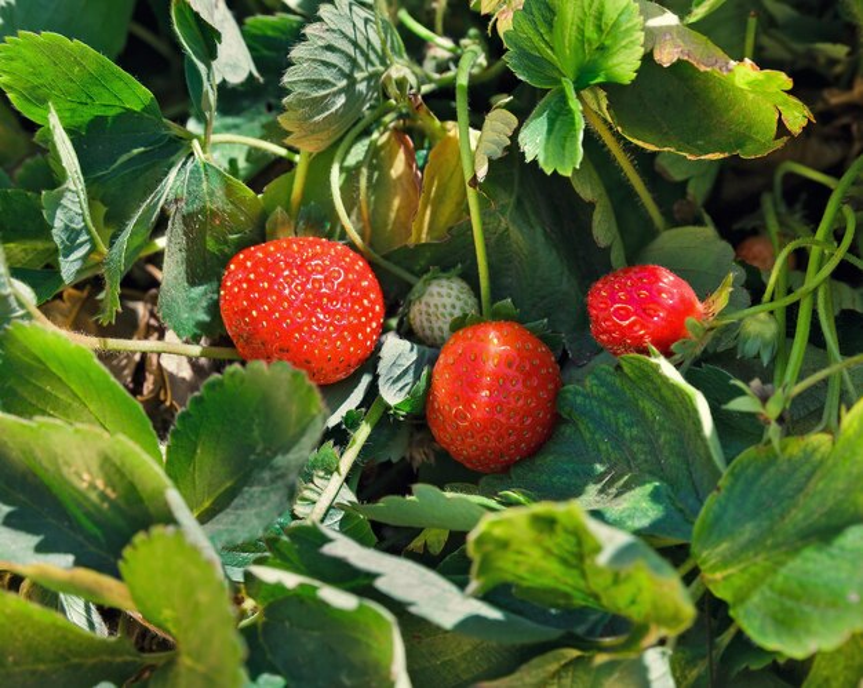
Now determine: the thin plant stem at [472, 173] or the green leaf at [401, 583], which is farther from the camera? Reply in plain English.
Of the two, the thin plant stem at [472, 173] and the green leaf at [401, 583], the farther is the thin plant stem.

Report the point-to-point distance between the unripe white strawberry at [440, 308] and the thin plant stem at [472, 173]. Reply in plain English.
The straight-line distance between the unripe white strawberry at [440, 308] and the thin plant stem at [472, 173] is 1.3 inches.

Width of the thin plant stem at [472, 173] please. Reply in plain English.
For the thin plant stem at [472, 173], the width is 0.1 inches.

Is the breadth of the ripe red strawberry at [303, 305] smaller than 0.7 inches? (Y/N)
N.

How far into the scene is the ripe red strawberry at [303, 305], counting from the camera? Reply in plain English.
Measured from the camera, the ripe red strawberry at [303, 305] is 13.7 inches away.

Checking: how far is the unripe white strawberry at [440, 308] from my camera right now? Reply in plain English.
The distance between the lens and the unripe white strawberry at [440, 308] is 14.1 inches.

